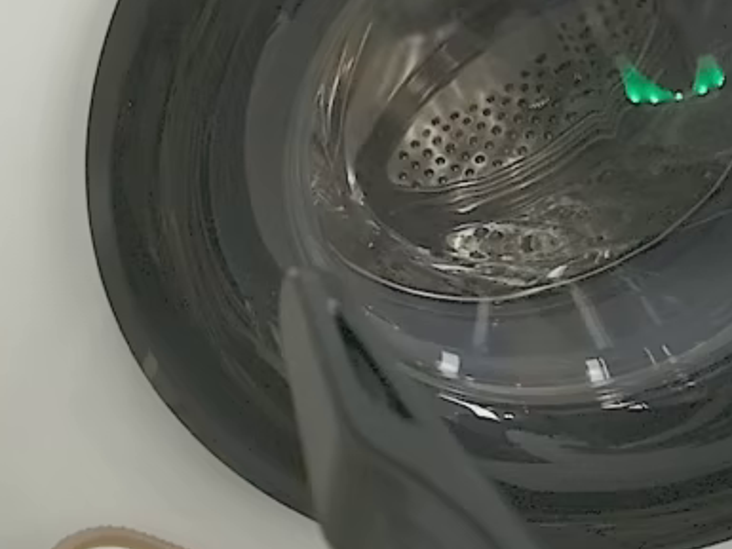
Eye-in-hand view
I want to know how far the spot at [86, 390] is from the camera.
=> 19.9 inches
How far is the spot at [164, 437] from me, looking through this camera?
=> 21.0 inches
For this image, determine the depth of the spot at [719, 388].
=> 21.4 inches
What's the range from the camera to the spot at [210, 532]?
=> 23.1 inches
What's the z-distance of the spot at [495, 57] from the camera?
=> 18.4 inches
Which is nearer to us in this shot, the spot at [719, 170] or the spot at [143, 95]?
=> The spot at [143, 95]
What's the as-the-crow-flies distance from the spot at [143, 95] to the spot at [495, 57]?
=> 6.9 inches
